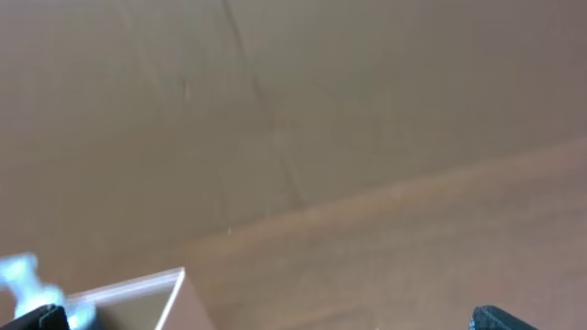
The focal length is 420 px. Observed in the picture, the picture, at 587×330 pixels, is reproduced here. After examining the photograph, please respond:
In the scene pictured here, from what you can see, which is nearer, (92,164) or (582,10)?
(582,10)

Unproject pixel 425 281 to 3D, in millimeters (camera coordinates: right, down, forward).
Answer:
(128, 115, 419)

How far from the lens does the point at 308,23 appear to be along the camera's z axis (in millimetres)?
553

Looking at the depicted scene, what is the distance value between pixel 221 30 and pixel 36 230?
1.617 feet

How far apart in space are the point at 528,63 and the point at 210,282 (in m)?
0.493

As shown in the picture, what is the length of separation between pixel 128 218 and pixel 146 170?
0.100 meters

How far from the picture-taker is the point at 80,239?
2.334ft

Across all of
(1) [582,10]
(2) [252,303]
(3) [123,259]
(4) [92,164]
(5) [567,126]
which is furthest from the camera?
(3) [123,259]

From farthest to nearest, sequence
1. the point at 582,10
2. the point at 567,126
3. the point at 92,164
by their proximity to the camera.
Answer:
the point at 92,164, the point at 567,126, the point at 582,10

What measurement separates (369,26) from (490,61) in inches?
6.30

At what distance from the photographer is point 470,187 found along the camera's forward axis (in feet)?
1.820

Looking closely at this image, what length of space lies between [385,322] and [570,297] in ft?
0.488

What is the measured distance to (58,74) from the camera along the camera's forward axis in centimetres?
60.0

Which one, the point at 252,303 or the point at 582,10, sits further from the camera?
the point at 582,10

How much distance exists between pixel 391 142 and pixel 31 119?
55.3cm

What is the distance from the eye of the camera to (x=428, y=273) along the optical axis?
0.427 m

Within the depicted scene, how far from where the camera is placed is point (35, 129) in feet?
2.090

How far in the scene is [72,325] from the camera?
1.153 ft

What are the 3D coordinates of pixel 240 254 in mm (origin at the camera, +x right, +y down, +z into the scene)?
(-76, 127, 587)

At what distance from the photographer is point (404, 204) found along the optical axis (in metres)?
0.570

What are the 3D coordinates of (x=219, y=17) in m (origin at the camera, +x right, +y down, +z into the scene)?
(-0.099, -0.197, 0.557)

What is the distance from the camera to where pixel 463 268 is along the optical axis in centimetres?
41.7

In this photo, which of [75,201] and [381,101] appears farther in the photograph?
[75,201]
